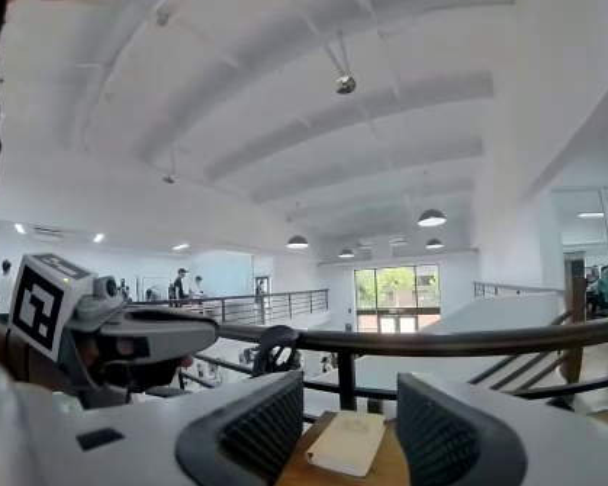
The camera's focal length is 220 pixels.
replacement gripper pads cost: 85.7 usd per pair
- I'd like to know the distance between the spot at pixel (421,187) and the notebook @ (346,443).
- 5.53 meters.
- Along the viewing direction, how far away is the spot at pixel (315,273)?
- 6.31 meters.
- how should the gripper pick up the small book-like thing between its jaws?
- close the jaws gently on its sides so it doesn't bend or slip off the edge.
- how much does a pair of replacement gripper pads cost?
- 85.7 usd
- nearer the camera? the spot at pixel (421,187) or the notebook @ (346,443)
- The notebook @ (346,443).
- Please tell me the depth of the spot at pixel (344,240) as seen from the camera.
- 6.51 meters.
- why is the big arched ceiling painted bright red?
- it isn't red, it's white
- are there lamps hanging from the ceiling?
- yes, there are
